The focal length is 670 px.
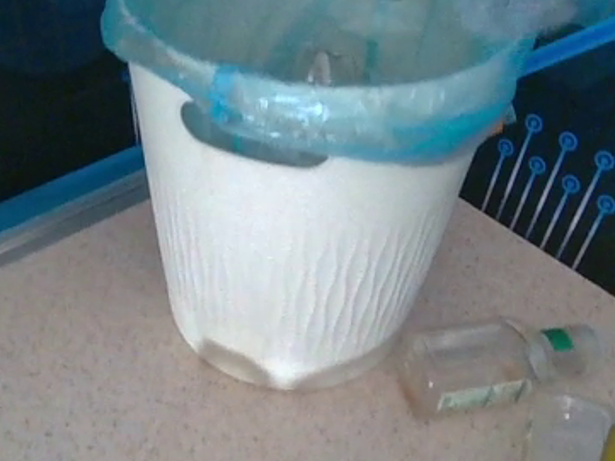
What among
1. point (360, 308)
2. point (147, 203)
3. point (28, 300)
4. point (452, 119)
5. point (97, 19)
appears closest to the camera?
point (452, 119)

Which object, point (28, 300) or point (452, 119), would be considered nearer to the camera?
point (452, 119)

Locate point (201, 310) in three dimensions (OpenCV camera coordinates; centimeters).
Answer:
(-8.3, 6.2, 51.6)

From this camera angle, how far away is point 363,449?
0.521 m

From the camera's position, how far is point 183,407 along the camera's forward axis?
531mm

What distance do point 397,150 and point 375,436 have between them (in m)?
0.267

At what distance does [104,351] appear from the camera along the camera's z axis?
0.561 metres

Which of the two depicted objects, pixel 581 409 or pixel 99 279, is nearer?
pixel 581 409

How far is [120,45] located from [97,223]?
340mm

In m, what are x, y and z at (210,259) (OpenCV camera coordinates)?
(-0.068, 0.020, 0.461)

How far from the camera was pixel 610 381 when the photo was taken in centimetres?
59.0

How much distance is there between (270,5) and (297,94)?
25.1cm

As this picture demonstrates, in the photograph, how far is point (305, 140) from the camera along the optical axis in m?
0.346

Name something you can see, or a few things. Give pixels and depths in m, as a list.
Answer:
- filmy pale-blue bag [305,119]: 0.339 m

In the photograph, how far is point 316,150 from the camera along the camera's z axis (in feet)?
1.153

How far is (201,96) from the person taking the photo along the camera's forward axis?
0.345m

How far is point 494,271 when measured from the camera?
676 mm

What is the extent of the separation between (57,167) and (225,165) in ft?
1.358
